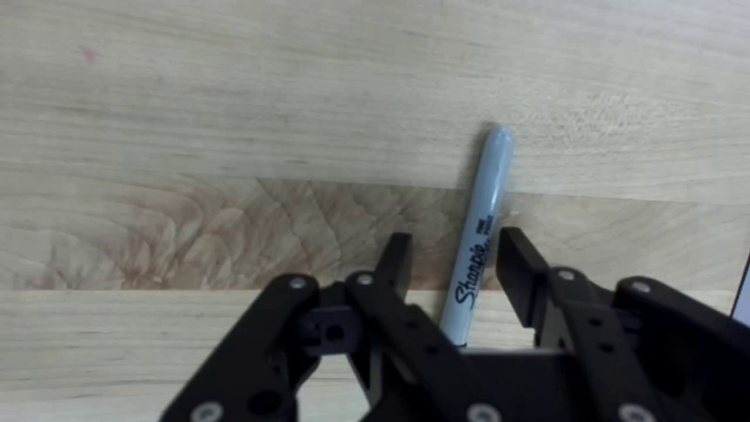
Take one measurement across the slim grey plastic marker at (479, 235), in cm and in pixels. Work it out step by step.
Actual size ~ 1.1 cm
Edges: (462, 231), (490, 238)
Apparent size = sqrt((490 - 462)**2 + (238 - 231)**2) = 29 px
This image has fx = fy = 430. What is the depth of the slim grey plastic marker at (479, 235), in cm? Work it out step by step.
Distance = focal length * actual size / apparent size = 430 * 1.1 / 29 = 16.3 cm
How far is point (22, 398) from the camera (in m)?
0.152
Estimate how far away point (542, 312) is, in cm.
13.2
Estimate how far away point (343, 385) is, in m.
0.178
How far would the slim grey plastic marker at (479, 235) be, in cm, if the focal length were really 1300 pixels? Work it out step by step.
Distance = focal length * actual size / apparent size = 1300 * 1.1 / 29 = 49.3 cm
